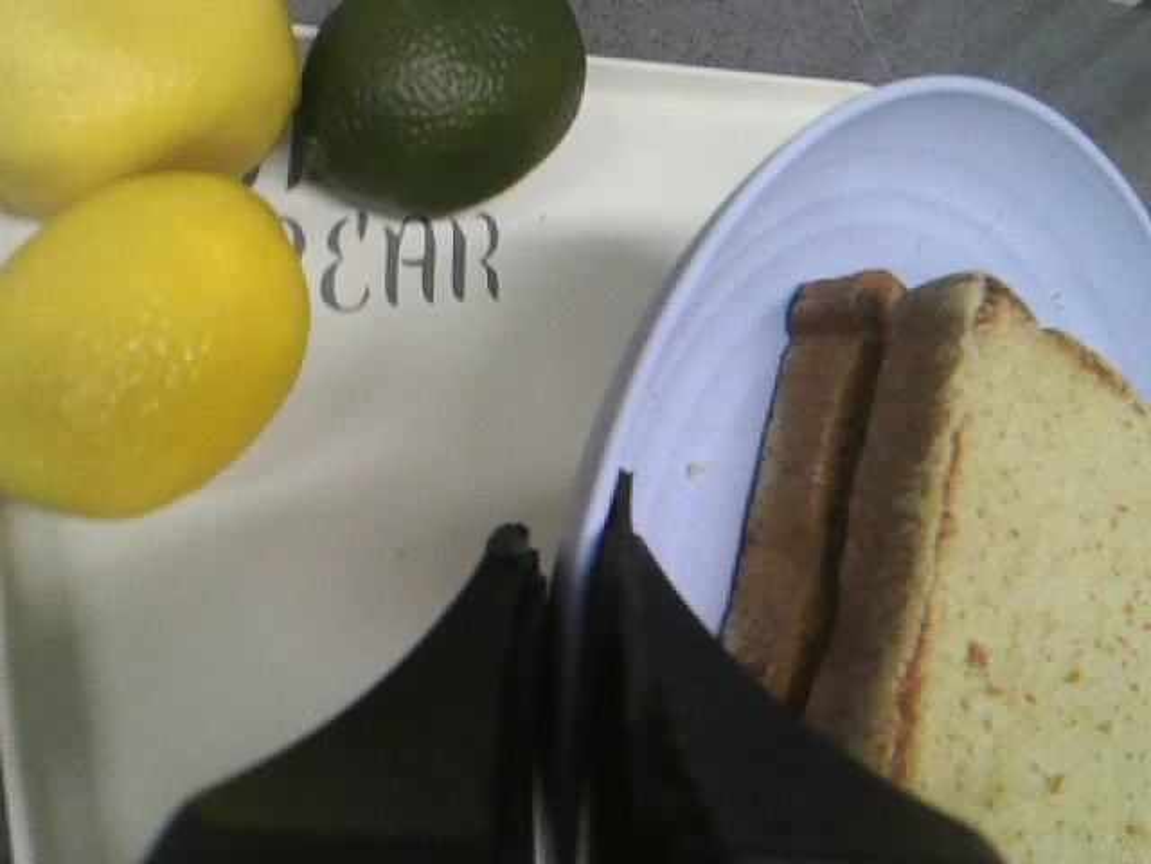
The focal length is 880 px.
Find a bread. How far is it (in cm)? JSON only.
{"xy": [794, 531], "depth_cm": 18.1}
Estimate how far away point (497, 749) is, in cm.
6.8
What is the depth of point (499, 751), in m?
0.068
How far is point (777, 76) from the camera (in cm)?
37.9
